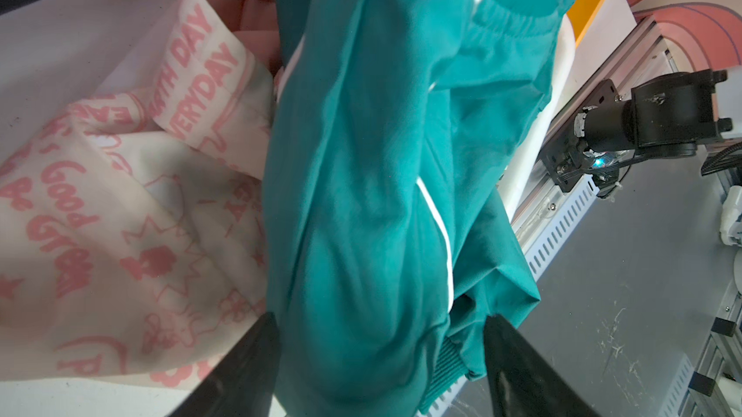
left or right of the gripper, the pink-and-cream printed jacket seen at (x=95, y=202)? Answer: left
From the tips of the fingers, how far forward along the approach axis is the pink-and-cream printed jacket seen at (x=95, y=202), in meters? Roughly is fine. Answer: 0.03 m
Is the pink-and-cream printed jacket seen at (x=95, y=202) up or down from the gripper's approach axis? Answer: up
